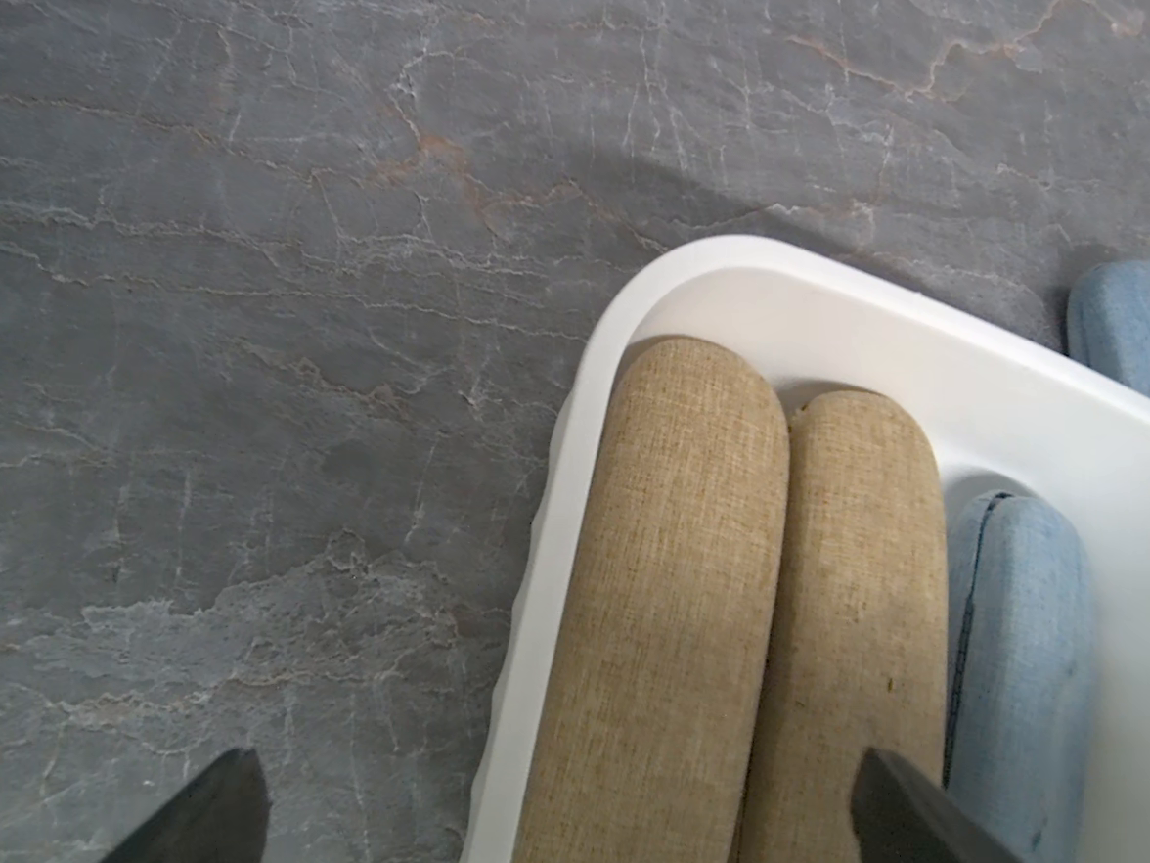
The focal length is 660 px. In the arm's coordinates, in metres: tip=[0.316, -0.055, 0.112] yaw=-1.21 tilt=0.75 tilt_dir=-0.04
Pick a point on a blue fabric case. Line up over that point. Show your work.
Blue fabric case: at (1022, 617)
Where the gripper would land: (502, 714)
Error right in the picture: about 0.185 m
Error up in the picture: about 0.007 m
Picture right, in the arm's axes = (cos(yaw), sin(yaw)) = (cos(-1.21), sin(-1.21)) = (0.353, -0.936)
Picture up, in the arm's axes = (-sin(yaw), cos(yaw)) = (0.936, 0.353)
Move = error right * picture right + error up * picture up = 0.185 * (0.353, -0.936) + 0.007 * (0.936, 0.353) = (0.072, -0.171) m
Target = tip + move = (0.316, -0.055) + (0.072, -0.171) = (0.388, -0.226) m
Distance to move = sqrt(0.072^2 + (-0.171)^2) = 0.186 m
Lined up to begin with (within 0.02 m)? 0.186 >= 0.02, so no
